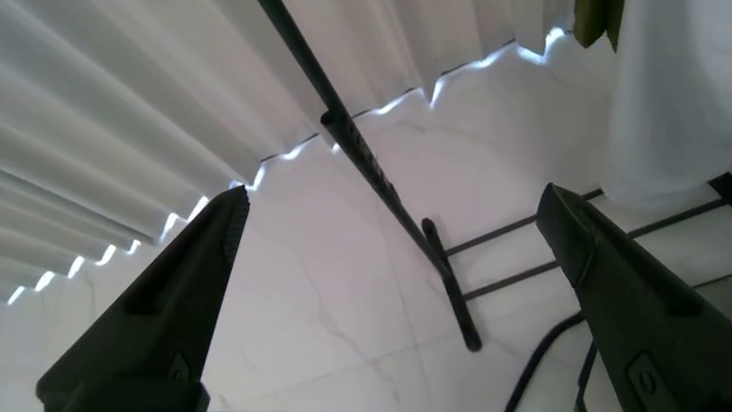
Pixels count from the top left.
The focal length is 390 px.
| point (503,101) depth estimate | 4.4 ft |
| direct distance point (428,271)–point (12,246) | 5.6 ft |
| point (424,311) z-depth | 3.6 ft |
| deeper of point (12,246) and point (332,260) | Point (12,246) |
